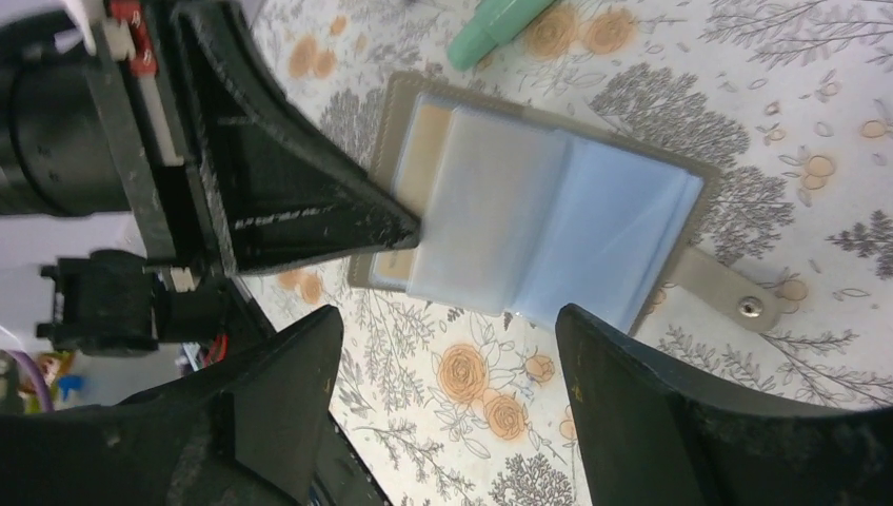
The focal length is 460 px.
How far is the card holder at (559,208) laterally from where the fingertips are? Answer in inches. 2.0 in to the right
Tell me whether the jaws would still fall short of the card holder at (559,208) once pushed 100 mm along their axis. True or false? false
